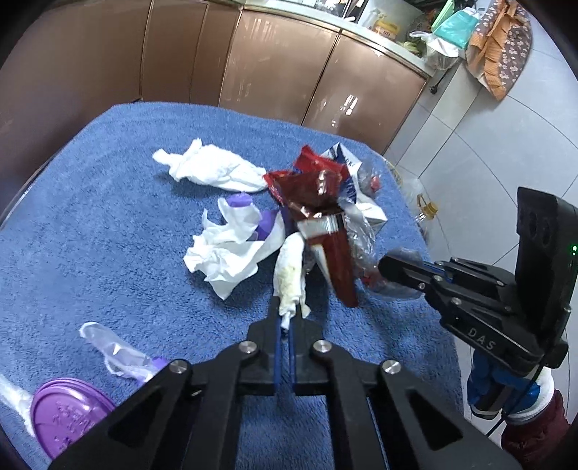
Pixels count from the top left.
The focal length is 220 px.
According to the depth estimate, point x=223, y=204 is 15.4 cm from the camera.
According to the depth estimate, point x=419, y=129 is 77.2 cm from the camera.
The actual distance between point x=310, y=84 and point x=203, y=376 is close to 110.8 cm.
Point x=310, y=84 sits 87.0 cm from the camera.
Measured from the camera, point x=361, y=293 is 20.8 cm away.
